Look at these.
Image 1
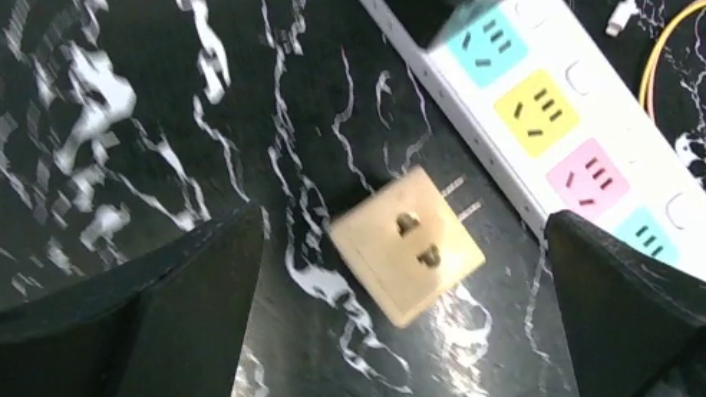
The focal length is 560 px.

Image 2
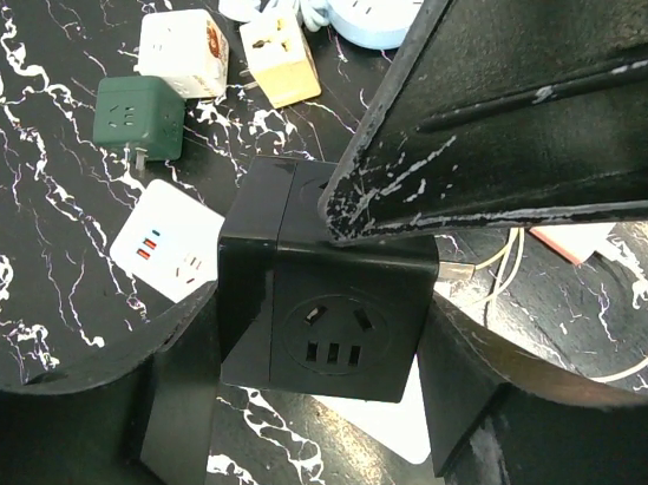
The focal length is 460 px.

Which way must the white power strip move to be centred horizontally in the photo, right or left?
right
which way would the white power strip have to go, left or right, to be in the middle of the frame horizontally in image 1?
left
